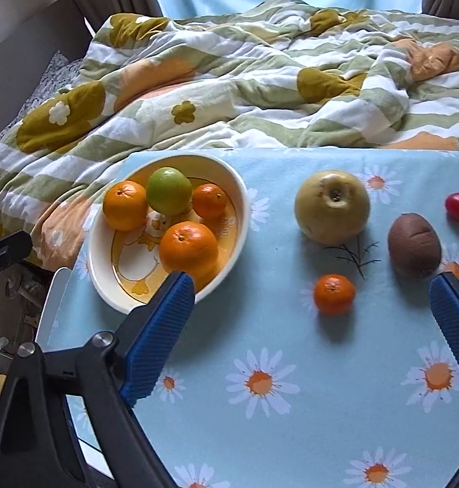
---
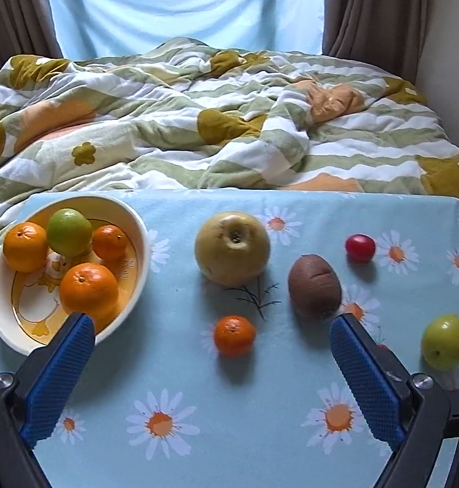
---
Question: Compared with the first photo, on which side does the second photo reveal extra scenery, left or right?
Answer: Right

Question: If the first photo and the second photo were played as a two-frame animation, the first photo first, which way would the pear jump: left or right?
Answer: Left

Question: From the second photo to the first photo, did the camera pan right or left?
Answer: Left

